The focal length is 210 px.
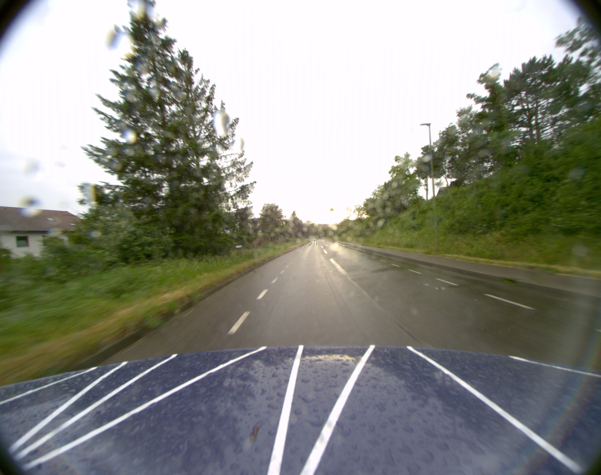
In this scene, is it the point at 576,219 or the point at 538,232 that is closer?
the point at 576,219

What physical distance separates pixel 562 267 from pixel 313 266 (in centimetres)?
960

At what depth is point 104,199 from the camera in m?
10.8

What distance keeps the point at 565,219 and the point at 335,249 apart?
66.3 feet

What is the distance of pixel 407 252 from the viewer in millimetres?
16183

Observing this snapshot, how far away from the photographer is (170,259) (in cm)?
1028

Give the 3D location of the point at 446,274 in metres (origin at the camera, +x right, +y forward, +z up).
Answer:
(6.08, 8.87, -1.47)

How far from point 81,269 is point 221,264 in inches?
189

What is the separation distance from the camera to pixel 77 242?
397 inches

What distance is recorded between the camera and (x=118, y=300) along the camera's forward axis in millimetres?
5069

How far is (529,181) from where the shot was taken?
11.1 m

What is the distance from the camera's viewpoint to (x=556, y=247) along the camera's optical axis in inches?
316

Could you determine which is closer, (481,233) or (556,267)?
(556,267)

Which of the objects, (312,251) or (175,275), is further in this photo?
(312,251)

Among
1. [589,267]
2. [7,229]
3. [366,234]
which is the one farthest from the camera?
[366,234]

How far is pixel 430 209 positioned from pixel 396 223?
7.77 metres

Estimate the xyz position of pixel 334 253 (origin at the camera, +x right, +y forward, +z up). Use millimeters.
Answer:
(3199, 20584, -1317)

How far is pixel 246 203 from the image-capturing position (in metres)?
16.8

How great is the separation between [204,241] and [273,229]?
30.8 metres

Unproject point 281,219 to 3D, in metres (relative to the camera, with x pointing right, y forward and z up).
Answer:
(-5.87, 60.28, 5.68)

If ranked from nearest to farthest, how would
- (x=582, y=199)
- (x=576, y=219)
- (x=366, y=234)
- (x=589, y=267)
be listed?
(x=589, y=267), (x=576, y=219), (x=582, y=199), (x=366, y=234)

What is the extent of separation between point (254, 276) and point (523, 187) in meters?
14.5

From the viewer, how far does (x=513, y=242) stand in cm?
986
